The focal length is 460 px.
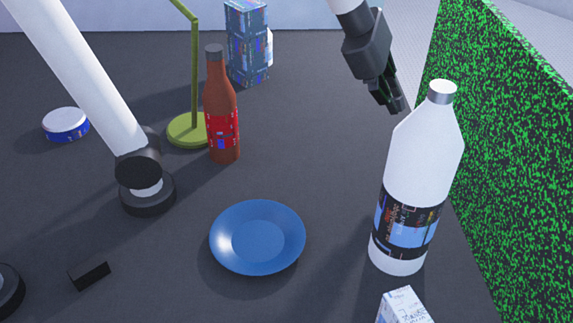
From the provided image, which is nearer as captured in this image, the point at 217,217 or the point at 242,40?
the point at 217,217

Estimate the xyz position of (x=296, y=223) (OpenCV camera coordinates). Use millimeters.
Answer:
(16, 102, 750)

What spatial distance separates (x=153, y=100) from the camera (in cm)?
103.5

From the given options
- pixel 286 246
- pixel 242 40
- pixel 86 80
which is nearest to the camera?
pixel 86 80

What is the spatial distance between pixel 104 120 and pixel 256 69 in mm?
482

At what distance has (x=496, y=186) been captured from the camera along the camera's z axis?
1001 millimetres

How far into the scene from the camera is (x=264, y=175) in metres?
0.856

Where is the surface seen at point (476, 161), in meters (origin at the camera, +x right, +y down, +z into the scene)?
(0.455, 0.000, 1.094)

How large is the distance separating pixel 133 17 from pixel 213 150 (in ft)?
2.034

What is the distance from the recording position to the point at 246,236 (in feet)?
2.436

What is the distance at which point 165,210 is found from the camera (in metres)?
0.778

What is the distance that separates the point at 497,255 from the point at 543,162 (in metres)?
0.268

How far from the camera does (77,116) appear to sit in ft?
3.044

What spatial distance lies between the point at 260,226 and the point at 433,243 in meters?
0.284

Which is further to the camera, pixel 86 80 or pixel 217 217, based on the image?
pixel 217 217

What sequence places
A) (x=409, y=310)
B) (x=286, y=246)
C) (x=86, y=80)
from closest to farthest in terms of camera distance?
(x=409, y=310) → (x=86, y=80) → (x=286, y=246)

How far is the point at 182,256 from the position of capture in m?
0.716

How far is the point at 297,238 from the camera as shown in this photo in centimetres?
73.0

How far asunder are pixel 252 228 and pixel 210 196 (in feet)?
0.361

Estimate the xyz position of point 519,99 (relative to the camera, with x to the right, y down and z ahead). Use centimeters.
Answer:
(46.1, -12.2, 90.3)

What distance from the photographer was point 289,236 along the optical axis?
74.0cm

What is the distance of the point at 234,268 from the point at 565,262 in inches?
22.02
